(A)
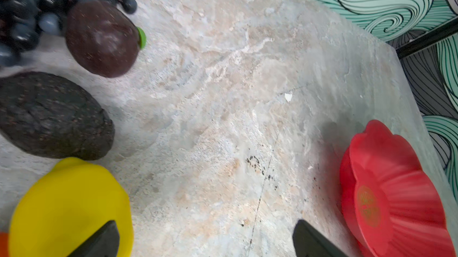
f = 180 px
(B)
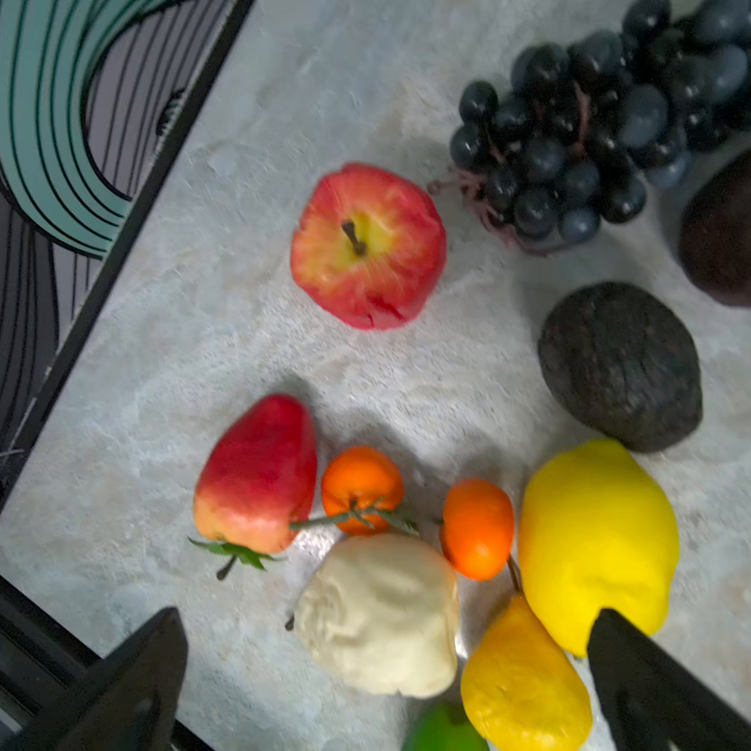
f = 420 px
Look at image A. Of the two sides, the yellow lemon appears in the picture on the left.
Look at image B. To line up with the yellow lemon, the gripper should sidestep right.
